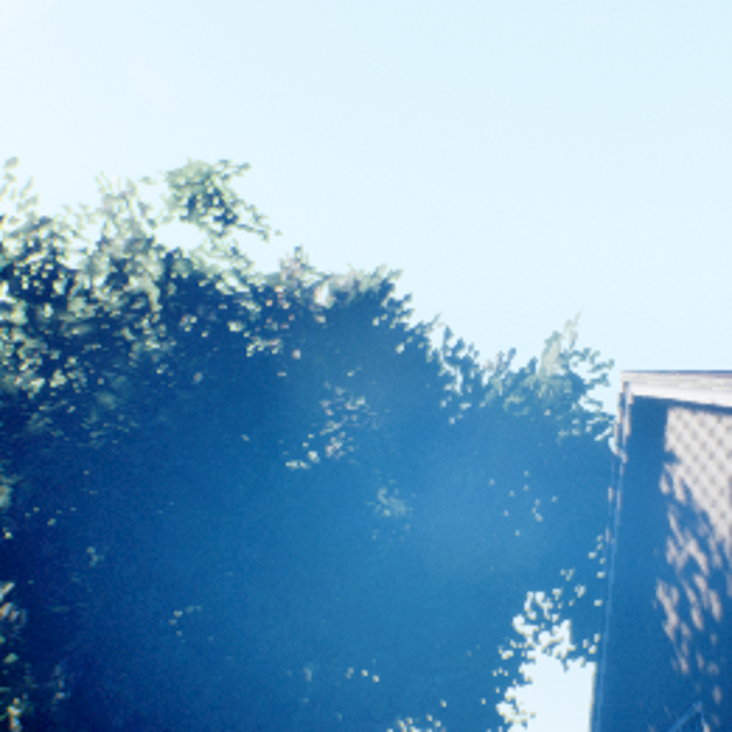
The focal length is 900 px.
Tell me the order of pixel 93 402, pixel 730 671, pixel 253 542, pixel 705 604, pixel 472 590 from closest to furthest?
pixel 730 671
pixel 705 604
pixel 253 542
pixel 93 402
pixel 472 590

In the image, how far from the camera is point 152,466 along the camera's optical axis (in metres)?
30.6

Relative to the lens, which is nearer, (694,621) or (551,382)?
(694,621)

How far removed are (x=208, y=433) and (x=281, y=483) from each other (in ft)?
8.75

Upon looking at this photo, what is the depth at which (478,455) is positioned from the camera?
3352 cm

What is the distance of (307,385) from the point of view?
33.0 m

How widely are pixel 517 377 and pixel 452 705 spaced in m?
16.1

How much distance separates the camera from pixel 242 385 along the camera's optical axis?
97.9 ft

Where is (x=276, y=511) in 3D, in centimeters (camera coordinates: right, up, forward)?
(-255, -456, 2800)

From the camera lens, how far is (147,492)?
28.6 metres

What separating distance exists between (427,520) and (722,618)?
22.2 metres

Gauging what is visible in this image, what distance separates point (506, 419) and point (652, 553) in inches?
734

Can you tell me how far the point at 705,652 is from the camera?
37.9 feet

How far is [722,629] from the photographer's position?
11062 millimetres

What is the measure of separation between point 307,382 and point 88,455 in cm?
743

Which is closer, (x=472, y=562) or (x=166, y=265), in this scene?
(x=472, y=562)

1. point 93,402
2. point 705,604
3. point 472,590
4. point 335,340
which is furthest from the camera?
point 335,340

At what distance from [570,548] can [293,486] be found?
10.3 m

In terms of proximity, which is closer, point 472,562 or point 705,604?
point 705,604

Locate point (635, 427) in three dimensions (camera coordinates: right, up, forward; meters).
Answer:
(4.41, -1.03, 14.04)

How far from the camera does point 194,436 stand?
2944 centimetres

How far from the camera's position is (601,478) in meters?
27.5

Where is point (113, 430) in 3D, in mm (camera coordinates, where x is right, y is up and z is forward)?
(-7641, -2165, 29817)
